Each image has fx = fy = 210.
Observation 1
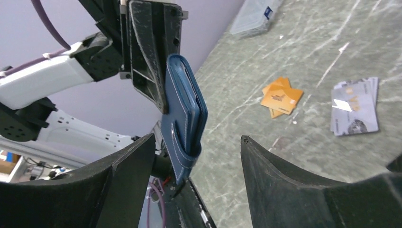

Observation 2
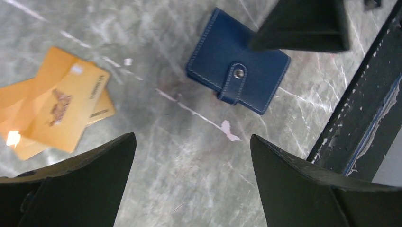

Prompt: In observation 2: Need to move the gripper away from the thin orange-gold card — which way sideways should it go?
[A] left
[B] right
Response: B

